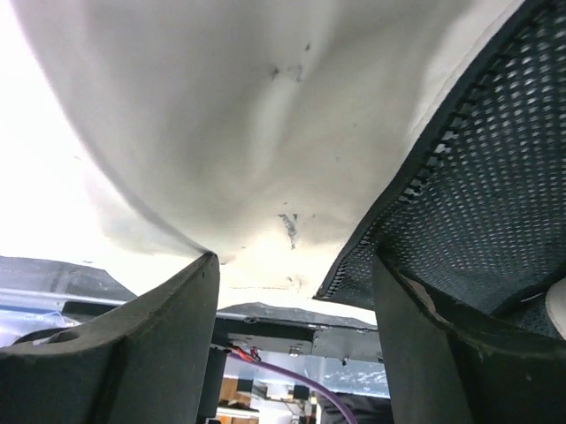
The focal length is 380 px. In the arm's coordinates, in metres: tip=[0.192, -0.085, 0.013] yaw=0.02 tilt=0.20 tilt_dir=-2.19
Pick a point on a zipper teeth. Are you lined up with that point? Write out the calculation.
Zipper teeth: at (455, 125)
Going straight down, the gripper lands at: (294, 253)
Offset right in the image ≈ 0.037 m
Offset up in the image ≈ 0.075 m
Image right, in the arm's axes = (cos(yaw), sin(yaw)) = (cos(0.02), sin(0.02)) = (1.000, 0.020)
Image up, in the arm's axes = (-sin(yaw), cos(yaw)) = (-0.020, 1.000)
Move = offset right × image right + offset up × image up = 0.037 × (1.000, 0.020) + 0.075 × (-0.020, 1.000) = (0.035, 0.076) m
Target = tip + move = (0.192, -0.085) + (0.035, 0.076) = (0.227, -0.009) m
Length of the move = √(0.035² + 0.076²) = 0.084 m
Lined up (within 0.02 m)? 0.084 ≥ 0.02, so no
